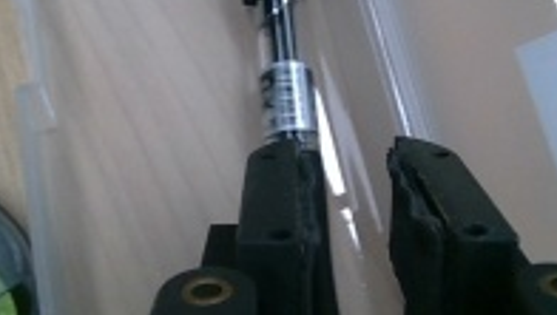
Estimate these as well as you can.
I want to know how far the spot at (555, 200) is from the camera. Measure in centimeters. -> 15
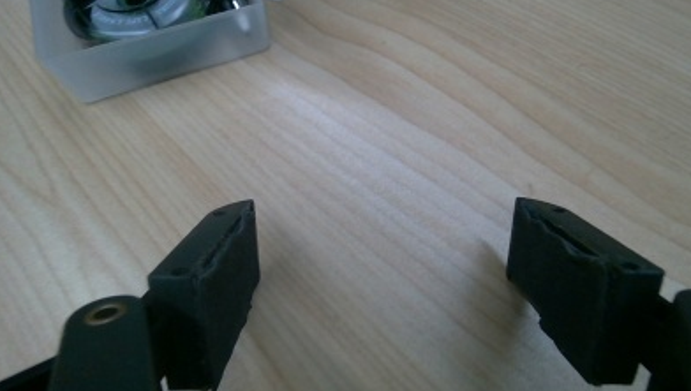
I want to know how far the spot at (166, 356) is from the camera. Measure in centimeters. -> 6
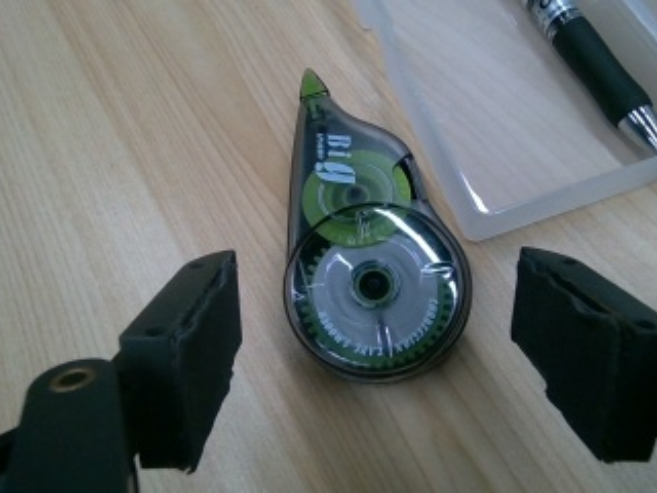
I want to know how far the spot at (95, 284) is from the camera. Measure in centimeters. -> 14
